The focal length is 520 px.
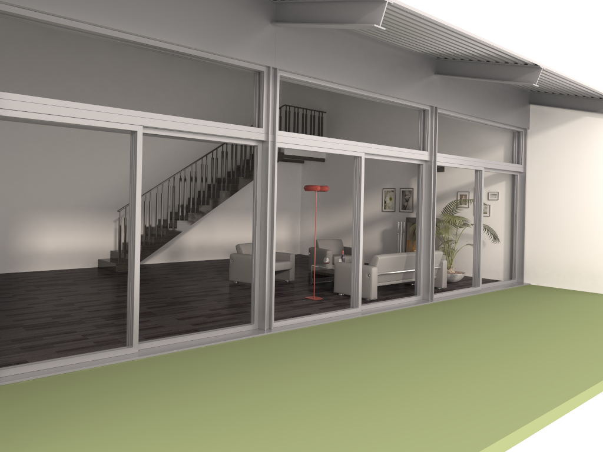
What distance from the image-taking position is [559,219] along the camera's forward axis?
992cm

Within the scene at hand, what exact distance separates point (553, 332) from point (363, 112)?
8452 mm

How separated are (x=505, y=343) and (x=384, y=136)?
8.02 meters

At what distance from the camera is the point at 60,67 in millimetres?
11867

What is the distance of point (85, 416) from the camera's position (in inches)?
141

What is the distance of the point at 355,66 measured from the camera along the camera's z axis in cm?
697

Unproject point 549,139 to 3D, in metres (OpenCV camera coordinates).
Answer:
(4.79, -1.29, 10.07)

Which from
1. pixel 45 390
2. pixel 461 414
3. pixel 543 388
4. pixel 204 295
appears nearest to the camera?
pixel 461 414

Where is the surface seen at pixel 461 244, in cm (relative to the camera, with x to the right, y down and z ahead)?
(351, 85, 1146)

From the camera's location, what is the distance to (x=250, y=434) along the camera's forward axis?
3370mm

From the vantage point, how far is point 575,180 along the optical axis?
9.71 metres

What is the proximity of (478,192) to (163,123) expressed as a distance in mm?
6193

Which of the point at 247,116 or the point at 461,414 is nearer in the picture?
the point at 461,414

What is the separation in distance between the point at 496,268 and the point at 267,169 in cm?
677

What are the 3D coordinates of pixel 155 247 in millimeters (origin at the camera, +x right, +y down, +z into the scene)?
(-3168, 906, 11343)

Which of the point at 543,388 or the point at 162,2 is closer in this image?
the point at 543,388

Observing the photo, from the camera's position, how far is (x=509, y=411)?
3.84 m

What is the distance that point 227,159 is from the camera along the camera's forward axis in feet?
41.1

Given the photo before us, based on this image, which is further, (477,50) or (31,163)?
(31,163)

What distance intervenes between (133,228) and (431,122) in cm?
508

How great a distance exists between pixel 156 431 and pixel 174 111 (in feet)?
37.3

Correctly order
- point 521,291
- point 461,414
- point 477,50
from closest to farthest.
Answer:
1. point 461,414
2. point 477,50
3. point 521,291

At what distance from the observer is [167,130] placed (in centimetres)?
531
